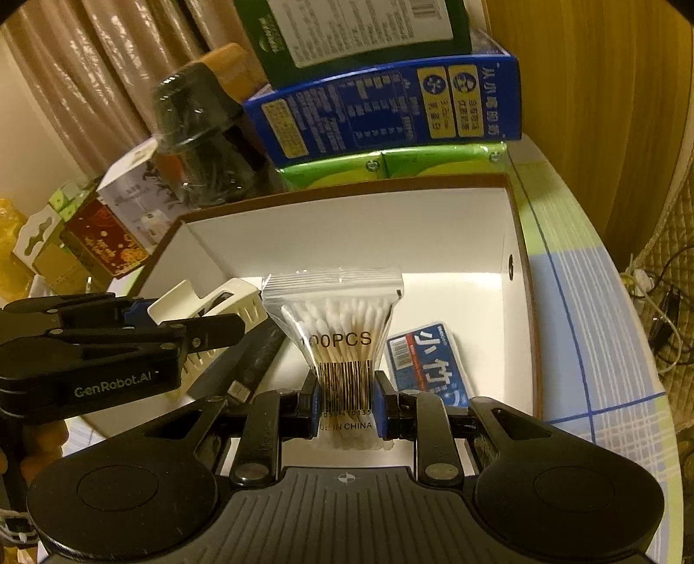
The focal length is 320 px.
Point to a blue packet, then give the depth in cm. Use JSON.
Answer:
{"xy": [427, 364], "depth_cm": 23.8}

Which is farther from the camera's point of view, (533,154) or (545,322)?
(533,154)

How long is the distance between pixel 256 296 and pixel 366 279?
7.9 centimetres

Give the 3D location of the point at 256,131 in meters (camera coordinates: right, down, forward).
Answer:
(-0.101, -0.192, 0.323)

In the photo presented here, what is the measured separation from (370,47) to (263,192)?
0.231m

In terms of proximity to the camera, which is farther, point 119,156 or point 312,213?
point 119,156

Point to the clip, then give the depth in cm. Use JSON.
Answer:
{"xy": [216, 303], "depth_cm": 19.3}

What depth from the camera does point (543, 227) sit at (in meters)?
0.316

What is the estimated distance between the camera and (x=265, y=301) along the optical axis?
0.481 ft

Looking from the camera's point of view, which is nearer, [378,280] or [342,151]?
[378,280]

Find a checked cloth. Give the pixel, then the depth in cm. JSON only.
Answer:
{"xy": [577, 303], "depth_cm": 25.3}

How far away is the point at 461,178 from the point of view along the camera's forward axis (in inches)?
8.86

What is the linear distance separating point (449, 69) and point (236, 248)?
29.5 centimetres

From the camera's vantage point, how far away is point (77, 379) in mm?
80

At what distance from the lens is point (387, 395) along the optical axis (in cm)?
10.5

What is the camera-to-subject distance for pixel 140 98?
103.9 centimetres

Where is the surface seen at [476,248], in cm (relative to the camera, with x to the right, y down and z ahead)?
(11.9, -4.7, 27.7)

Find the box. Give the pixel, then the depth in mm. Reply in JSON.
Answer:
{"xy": [347, 226], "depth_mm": 294}

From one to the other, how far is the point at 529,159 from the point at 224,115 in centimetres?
41.5

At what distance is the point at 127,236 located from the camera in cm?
46.7

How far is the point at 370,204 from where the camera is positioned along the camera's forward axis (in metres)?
0.266
